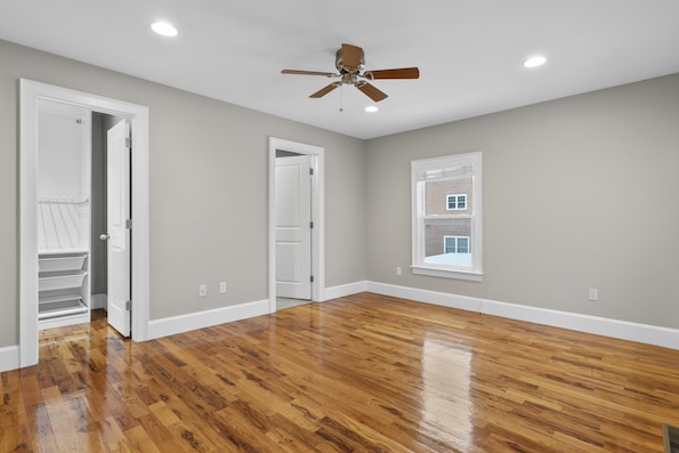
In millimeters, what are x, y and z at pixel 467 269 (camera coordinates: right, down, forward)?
(1723, 583, 4709)

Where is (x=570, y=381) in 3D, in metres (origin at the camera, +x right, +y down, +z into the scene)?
(1.70, 1.15, 2.58)

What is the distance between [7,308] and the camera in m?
2.77

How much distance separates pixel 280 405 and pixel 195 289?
2.06 metres

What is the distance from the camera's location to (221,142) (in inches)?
161

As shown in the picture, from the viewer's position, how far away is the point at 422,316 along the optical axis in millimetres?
4356

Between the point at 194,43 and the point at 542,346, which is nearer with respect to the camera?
the point at 194,43

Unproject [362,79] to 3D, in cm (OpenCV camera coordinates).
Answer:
(19, -120, 285)

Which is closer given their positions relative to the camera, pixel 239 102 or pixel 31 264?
pixel 31 264

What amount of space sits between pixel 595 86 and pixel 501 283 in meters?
2.37

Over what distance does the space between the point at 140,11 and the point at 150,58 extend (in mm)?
743

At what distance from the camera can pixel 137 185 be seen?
3.45 metres

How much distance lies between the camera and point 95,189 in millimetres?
4761

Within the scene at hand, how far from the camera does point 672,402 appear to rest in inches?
89.5

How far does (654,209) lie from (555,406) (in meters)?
2.38

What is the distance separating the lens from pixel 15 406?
2.25m

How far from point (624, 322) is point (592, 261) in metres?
0.64

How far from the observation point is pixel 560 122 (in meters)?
3.88

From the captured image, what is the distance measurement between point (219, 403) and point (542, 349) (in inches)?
111

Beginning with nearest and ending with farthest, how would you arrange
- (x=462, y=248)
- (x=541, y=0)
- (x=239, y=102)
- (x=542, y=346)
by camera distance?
(x=541, y=0), (x=542, y=346), (x=239, y=102), (x=462, y=248)

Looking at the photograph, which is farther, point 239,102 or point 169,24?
point 239,102

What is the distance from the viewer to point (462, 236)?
15.9 ft

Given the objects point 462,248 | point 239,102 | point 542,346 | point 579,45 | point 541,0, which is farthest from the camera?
point 462,248
